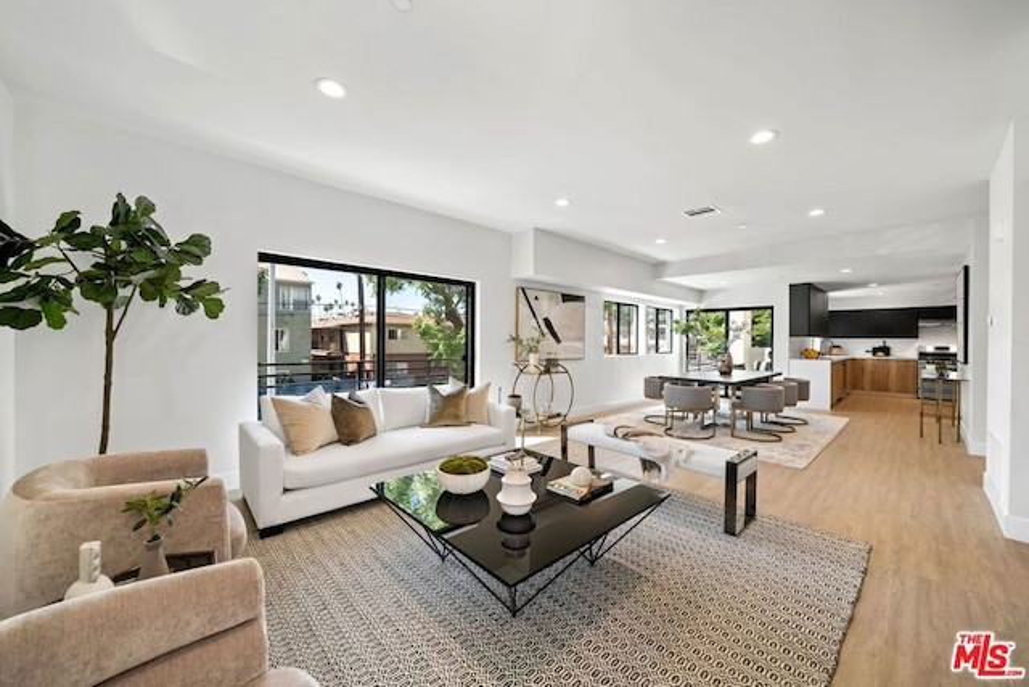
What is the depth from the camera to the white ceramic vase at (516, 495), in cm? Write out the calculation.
Edges: (516, 468), (516, 515)
Real size across the view ≈ 23.4 cm
Apparent size = 515 - 468 = 47 px
Focal length ≈ 410 px
Depth = focal length · real size / apparent size = 410 · 23.4 / 47 = 204.1 cm
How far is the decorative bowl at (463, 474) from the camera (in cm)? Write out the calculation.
Edges: (436, 473), (490, 473)
Real size across the view ≈ 30.3 cm
Apparent size = 490 - 436 = 54 px
Depth = focal length · real size / apparent size = 410 · 30.3 / 54 = 230.1 cm
